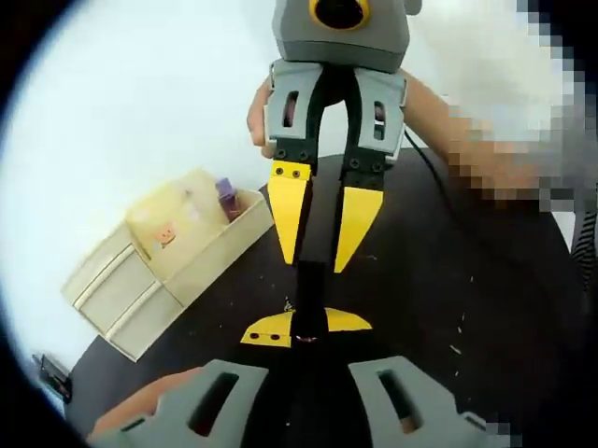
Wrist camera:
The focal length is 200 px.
Query: Tell me the distance from the viewpoint to the slim black cosmetic bottle at x=312, y=280. No need to be exact. Write numbers in words.
Result: Ten centimetres
Query: What's farther from the viewpoint: the black table at x=448, y=308 or the small purple bottle at x=227, y=198?
Result: The small purple bottle
Query: What's the camera's distance to the spot at x=304, y=216? No need to be exact. Write numbers in words.
Result: Eleven centimetres
Query: Measure the straight-line distance from the spot at x=272, y=124 to the slim black cosmetic bottle at x=312, y=280. No need to be exact. Write numbers in words.
Result: Nine centimetres
Query: How far back from the lens is the spot at x=202, y=257? No need to be exact. Write numbers in words.
Result: Twenty-five centimetres
Query: Is the spot at x=149, y=283 located more distant from the camera compared to the spot at x=272, y=124?
Result: Yes
